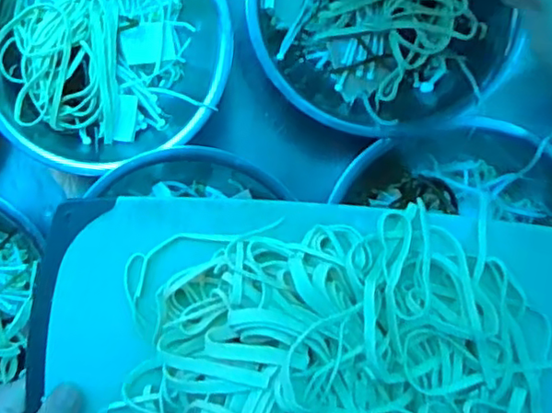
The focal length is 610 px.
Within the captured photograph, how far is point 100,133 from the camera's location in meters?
0.443

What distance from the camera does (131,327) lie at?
1.135ft

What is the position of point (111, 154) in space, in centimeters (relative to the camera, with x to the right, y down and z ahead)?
(-12.6, -4.0, 45.2)

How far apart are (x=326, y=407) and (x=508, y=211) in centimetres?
23.9

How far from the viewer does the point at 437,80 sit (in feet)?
1.573

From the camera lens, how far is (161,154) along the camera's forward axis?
429 millimetres

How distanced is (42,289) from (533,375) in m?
0.271

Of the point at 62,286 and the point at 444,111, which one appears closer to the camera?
the point at 62,286

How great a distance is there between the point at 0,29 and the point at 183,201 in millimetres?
209

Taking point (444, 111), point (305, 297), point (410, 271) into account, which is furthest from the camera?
point (444, 111)

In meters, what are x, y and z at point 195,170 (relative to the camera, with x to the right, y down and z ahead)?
(-0.065, -0.029, 0.479)

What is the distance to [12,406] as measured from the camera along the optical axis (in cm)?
35.3

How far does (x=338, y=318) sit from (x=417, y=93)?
21.7 centimetres

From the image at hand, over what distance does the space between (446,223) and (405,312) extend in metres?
0.054

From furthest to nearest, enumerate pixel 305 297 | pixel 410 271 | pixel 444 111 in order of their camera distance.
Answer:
pixel 444 111, pixel 410 271, pixel 305 297

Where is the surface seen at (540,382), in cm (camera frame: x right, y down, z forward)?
(13.5, 9.1, 37.9)

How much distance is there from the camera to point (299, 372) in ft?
1.063

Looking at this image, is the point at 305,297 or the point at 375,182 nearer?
the point at 305,297

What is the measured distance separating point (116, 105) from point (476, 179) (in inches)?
10.65

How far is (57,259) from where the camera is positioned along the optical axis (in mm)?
336

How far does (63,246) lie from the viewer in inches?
13.18

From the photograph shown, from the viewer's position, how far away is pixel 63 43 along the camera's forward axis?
407mm

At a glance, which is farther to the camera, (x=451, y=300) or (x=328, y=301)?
(x=451, y=300)
